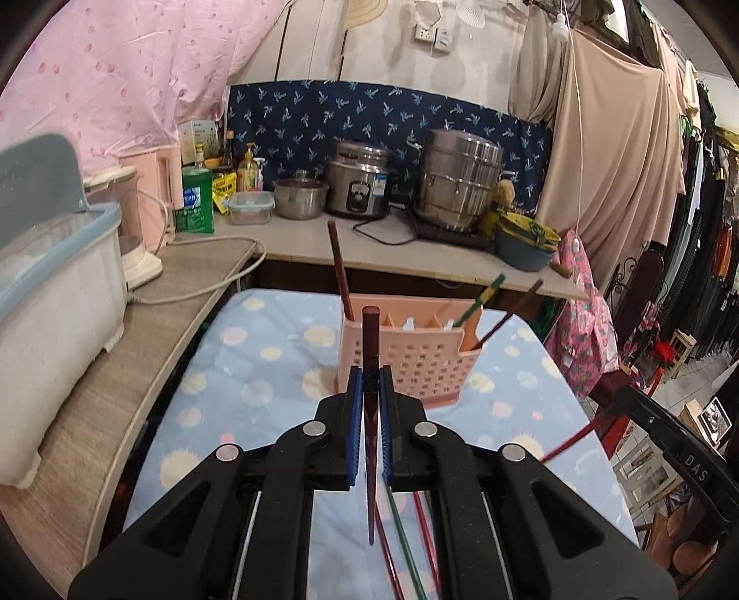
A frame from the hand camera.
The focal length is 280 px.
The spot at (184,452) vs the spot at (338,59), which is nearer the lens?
The spot at (184,452) is nearer.

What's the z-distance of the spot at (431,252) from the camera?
Its depth is about 82.0 centimetres.

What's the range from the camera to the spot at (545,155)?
It's 99.3 centimetres away.

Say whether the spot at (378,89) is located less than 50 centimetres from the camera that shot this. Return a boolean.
False

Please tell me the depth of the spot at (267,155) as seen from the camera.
The spot at (267,155) sits about 108.0 centimetres away.

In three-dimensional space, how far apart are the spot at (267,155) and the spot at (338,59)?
My estimate is 54.7 centimetres.

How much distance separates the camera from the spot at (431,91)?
The spot at (431,91) sits about 100.7 centimetres away.

